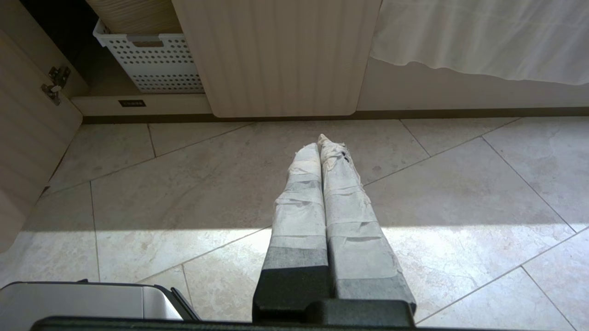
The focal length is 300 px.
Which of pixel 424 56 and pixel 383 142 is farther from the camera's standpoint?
pixel 383 142

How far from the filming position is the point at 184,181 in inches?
32.94

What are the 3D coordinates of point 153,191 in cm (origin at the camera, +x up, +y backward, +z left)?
(-6.8, -82.4, 40.0)

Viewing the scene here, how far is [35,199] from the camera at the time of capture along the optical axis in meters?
0.754

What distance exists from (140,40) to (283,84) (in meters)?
0.376

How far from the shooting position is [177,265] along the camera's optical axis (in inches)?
28.18

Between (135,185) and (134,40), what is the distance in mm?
385

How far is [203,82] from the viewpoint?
77.1cm

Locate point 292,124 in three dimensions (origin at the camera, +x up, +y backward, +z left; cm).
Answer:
(13.2, -93.8, 1.5)

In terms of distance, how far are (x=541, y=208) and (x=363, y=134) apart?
20.08 inches

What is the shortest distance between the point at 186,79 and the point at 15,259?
627 mm

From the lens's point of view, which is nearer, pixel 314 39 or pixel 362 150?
pixel 314 39

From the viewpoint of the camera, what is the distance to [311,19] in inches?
24.46

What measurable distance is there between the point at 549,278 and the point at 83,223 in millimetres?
1167

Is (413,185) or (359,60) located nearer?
(359,60)

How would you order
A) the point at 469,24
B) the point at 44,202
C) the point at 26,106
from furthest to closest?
the point at 44,202 > the point at 26,106 > the point at 469,24

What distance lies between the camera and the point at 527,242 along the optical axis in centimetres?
73.7

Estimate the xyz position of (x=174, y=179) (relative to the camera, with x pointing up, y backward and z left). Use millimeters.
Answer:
(-36, -840, 348)

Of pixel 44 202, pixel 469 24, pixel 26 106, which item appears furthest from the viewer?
pixel 44 202

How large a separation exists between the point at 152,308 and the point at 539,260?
0.850 m

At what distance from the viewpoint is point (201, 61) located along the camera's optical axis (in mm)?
715

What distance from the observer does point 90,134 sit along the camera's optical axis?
920 millimetres

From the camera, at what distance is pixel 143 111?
88.4 centimetres
